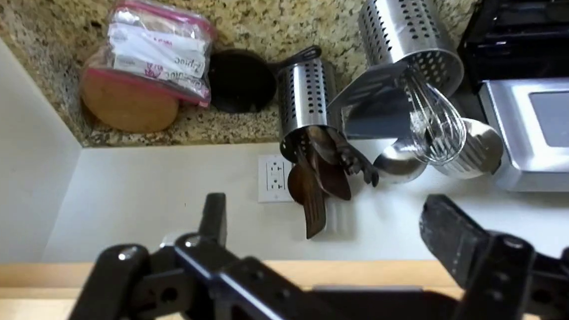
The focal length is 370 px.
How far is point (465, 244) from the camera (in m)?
0.128
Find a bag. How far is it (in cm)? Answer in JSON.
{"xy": [156, 55], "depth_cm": 60.6}
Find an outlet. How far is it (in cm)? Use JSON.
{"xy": [275, 179], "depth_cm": 70.4}
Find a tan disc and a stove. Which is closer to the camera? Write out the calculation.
Tan disc: pixel (129, 113), depth ≈ 71.6 cm
Stove: pixel (535, 116), depth ≈ 55.5 cm
Depths: 55.5 < 71.6
Closer to the camera: stove
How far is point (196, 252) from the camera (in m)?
0.110
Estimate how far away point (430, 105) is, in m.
0.548
